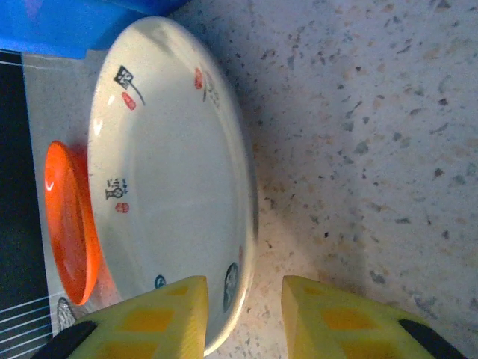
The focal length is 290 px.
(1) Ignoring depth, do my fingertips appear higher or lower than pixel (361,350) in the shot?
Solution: Higher.
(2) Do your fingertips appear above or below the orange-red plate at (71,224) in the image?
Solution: Below.
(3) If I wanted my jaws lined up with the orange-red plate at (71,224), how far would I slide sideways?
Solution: 17.2 cm to the left.
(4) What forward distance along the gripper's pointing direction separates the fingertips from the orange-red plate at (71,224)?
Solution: 17.4 cm.
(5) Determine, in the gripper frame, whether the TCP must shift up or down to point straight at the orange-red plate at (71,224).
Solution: Down.
